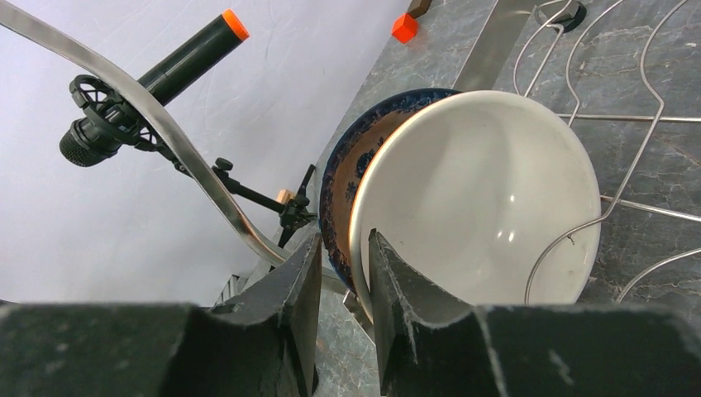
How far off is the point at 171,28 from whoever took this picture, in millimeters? Roughly 526 mm
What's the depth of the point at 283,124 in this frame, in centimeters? Roughly 63.8 cm
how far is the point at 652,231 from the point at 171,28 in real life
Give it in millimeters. Roughly 606 mm
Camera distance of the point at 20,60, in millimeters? Roughly 482 mm
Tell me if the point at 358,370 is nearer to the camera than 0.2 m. No
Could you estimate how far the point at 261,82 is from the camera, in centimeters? Roughly 59.8 cm
